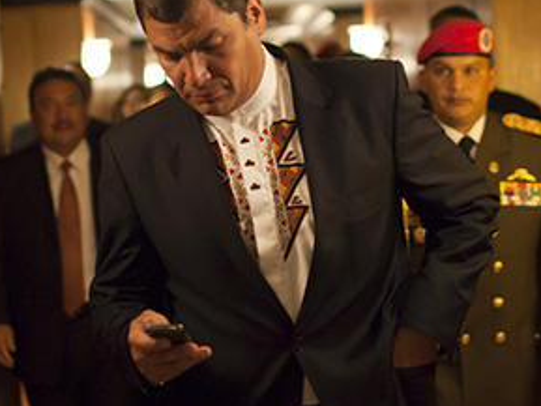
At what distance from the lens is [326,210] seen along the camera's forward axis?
179 cm

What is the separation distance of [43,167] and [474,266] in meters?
2.60

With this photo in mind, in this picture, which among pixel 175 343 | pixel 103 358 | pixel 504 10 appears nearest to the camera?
pixel 175 343

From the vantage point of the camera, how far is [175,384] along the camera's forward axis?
1863mm

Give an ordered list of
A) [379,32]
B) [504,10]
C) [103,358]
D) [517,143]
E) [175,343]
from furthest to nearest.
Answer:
1. [379,32]
2. [504,10]
3. [103,358]
4. [517,143]
5. [175,343]

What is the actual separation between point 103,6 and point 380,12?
273cm

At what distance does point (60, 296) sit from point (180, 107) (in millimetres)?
2274

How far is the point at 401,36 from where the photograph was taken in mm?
7076

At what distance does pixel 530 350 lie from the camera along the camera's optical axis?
118 inches

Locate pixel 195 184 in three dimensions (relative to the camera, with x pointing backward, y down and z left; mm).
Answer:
(-1838, -33, 131)

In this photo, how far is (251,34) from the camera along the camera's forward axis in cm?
183

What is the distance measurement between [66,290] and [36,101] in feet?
2.55

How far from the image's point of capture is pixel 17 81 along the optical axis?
334 inches

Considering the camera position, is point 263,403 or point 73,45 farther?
point 73,45

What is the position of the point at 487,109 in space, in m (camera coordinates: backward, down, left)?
(-3.41, -0.30, -0.70)

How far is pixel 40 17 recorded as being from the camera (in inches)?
335

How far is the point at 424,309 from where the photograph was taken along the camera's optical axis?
1807 mm

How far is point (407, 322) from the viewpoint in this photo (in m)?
1.81

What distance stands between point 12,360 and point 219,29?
2.63 metres

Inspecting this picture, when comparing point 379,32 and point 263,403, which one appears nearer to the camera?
point 263,403

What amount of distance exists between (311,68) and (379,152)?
8.4 inches

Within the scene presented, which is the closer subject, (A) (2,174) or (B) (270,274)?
(B) (270,274)

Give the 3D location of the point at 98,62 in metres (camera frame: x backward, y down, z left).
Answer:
(-8.32, -1.11, 1.36)
